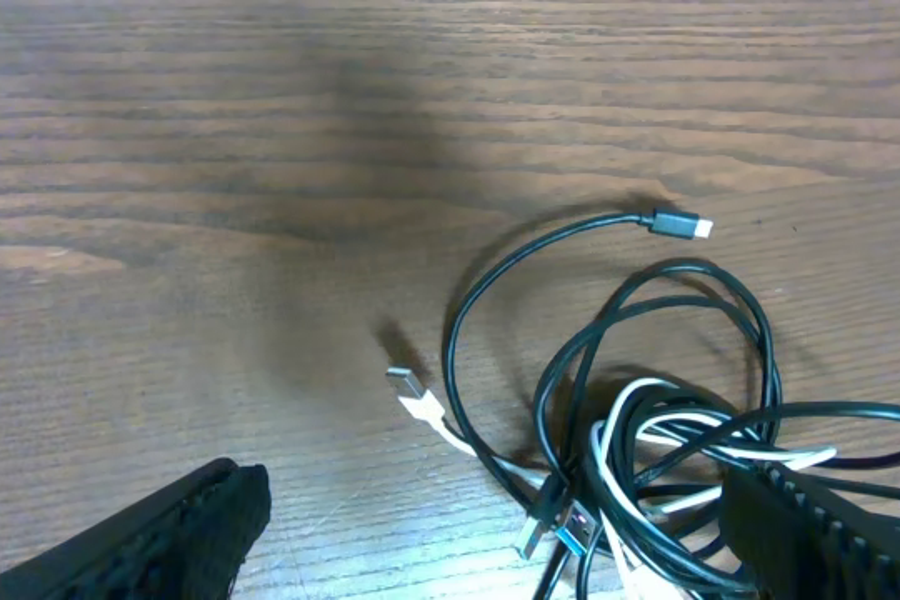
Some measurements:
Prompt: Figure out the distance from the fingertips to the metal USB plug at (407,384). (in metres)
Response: 0.108 m.

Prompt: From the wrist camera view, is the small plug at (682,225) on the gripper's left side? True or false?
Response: False.

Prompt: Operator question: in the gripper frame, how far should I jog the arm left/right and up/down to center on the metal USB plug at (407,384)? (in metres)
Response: Left 0.032 m and down 0.042 m.

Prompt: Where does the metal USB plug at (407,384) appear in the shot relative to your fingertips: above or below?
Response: Above.

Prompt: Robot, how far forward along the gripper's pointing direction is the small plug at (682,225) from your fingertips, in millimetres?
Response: 159 mm.

